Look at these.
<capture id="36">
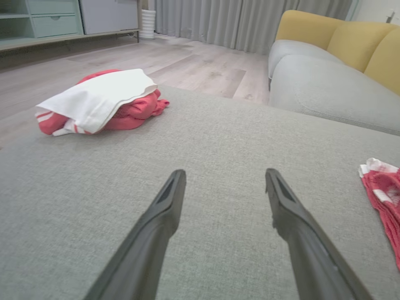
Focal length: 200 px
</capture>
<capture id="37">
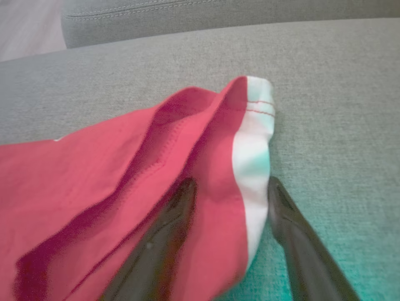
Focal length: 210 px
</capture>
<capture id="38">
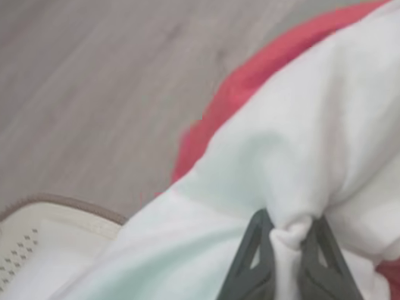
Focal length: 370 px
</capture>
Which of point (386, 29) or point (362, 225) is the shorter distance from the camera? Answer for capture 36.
point (362, 225)
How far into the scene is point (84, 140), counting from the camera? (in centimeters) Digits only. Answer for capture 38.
86.6
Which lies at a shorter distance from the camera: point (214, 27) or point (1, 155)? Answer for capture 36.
point (1, 155)
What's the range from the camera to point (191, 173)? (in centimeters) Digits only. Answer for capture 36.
23.9
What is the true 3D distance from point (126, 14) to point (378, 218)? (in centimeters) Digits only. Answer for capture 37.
36.1
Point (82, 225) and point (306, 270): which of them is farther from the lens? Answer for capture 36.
point (82, 225)
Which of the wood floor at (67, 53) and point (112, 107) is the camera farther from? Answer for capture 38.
wood floor at (67, 53)
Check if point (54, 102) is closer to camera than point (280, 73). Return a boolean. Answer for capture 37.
false
